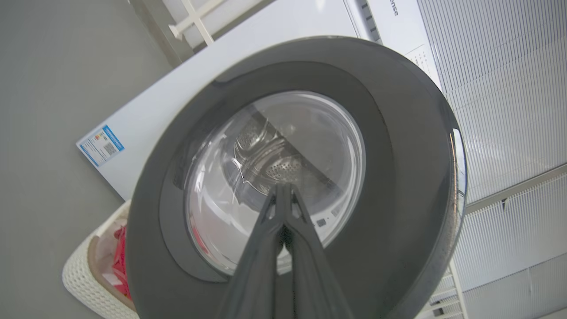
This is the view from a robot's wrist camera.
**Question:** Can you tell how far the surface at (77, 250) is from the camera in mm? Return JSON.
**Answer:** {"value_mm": 420}

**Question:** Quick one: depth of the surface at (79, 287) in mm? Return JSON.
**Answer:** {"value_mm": 381}

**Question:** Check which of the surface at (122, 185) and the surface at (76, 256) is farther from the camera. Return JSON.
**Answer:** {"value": "surface at (122, 185)"}

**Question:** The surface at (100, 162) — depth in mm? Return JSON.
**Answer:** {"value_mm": 576}

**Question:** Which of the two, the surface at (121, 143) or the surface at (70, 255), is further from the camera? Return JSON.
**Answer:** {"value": "surface at (121, 143)"}

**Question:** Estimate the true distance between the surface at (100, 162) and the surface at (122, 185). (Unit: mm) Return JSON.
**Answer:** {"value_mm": 87}

